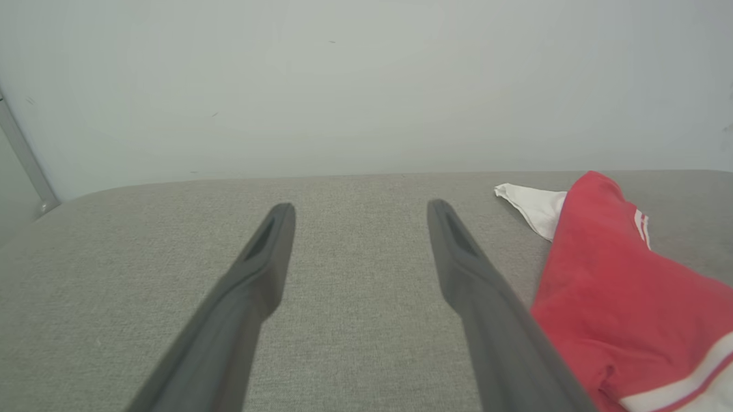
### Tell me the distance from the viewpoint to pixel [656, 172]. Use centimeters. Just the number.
50.3

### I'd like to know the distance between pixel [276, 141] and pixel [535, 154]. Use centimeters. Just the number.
50.4

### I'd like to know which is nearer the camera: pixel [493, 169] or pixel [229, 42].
pixel [229, 42]

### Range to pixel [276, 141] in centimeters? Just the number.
60.7

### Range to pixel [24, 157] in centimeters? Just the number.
57.4

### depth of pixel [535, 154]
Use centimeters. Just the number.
65.4

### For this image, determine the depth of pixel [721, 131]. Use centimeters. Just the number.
65.6

